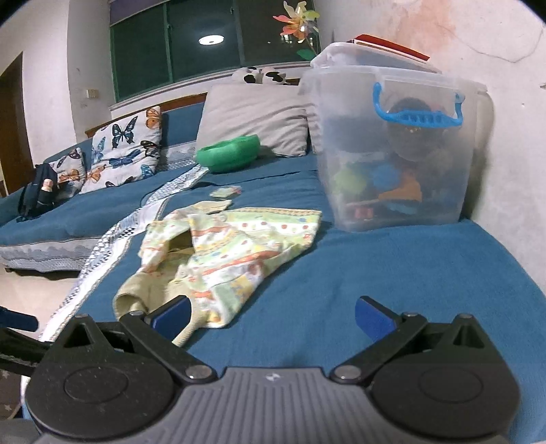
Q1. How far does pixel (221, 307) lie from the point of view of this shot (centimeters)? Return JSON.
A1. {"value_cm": 25}

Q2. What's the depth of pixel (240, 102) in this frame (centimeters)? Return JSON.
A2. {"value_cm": 115}

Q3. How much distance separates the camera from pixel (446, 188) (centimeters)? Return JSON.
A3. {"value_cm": 35}

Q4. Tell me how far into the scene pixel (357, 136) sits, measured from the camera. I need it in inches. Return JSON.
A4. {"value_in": 13}

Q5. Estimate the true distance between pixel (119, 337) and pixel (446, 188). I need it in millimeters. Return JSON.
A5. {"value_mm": 462}

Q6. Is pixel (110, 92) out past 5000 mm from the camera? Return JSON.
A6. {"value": false}

